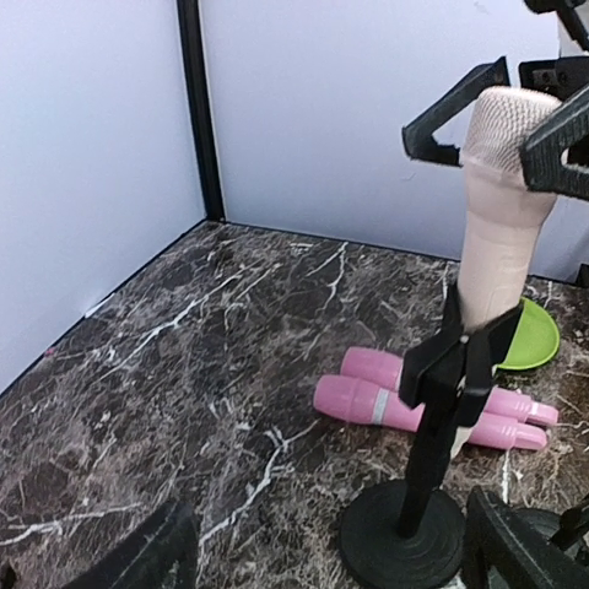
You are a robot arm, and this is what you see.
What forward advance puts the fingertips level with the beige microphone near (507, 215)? 9.2 cm along the approach axis.
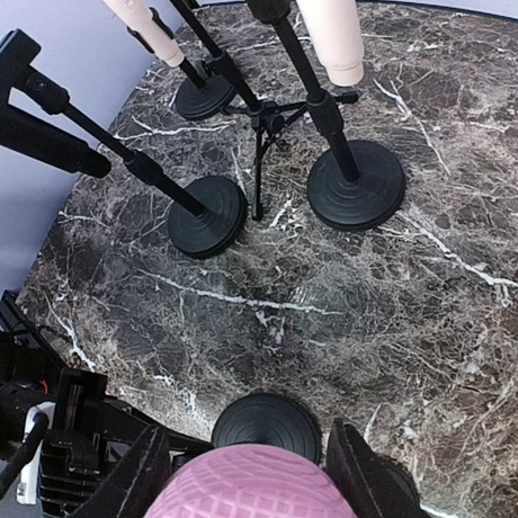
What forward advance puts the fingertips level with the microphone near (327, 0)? 14.9 cm along the approach axis.
